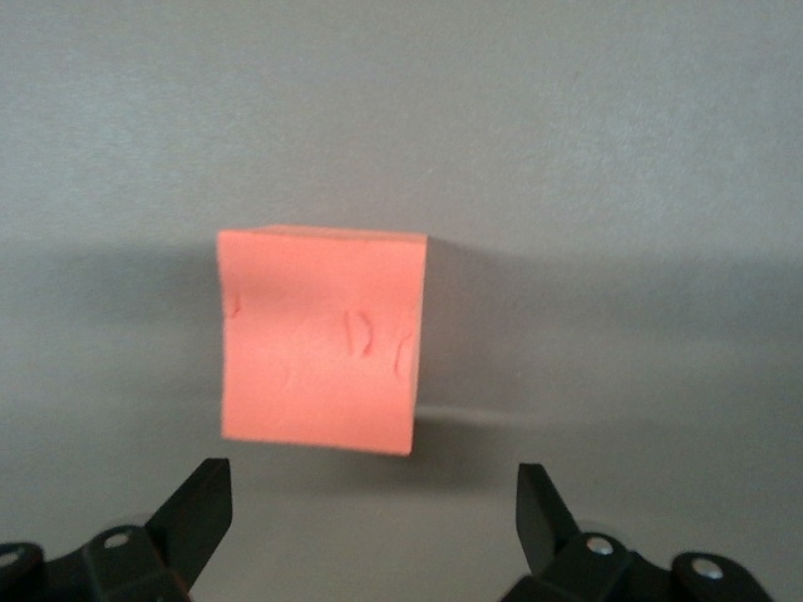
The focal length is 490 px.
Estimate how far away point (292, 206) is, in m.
0.19
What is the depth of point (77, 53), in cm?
18.2
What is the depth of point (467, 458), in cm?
20.1
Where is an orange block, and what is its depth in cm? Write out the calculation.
Position in the image: (321, 339)
Opposite edges: (224, 333), (419, 345)
Size in pixels = sqrt((419 - 224)^2 + (345 - 333)^2) = 195 px
Physical size: about 5.5 cm
Distance from the camera = focal length * physical size / size in pixels = 490 * 5.5 / 195 = 13.8 cm
